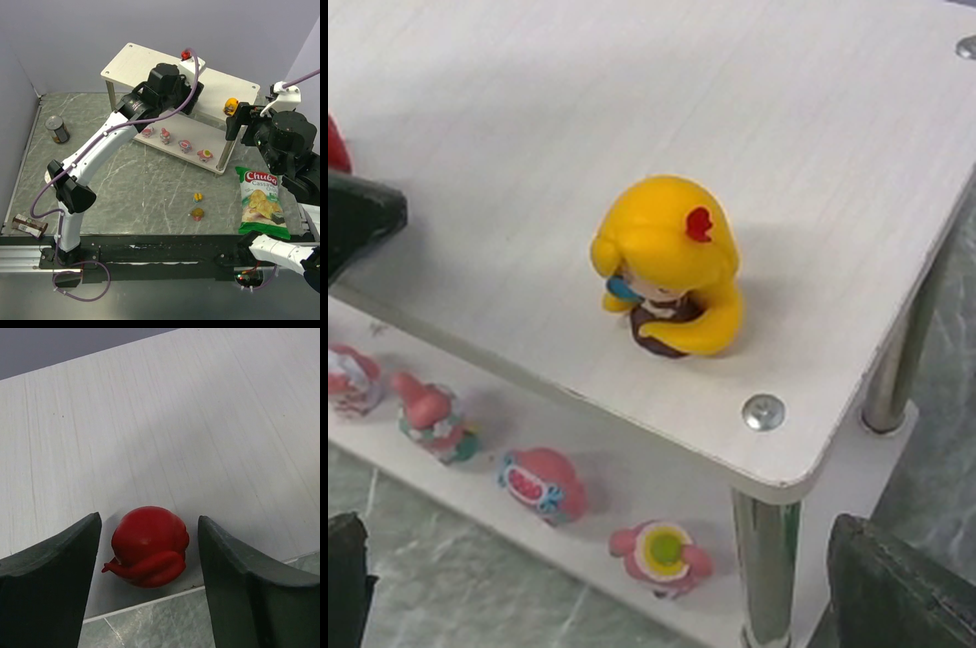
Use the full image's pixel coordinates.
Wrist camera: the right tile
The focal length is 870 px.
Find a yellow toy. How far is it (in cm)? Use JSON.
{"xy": [663, 263], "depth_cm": 21.6}
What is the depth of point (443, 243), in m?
0.296
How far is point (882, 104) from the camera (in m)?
0.294
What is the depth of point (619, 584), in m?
0.526
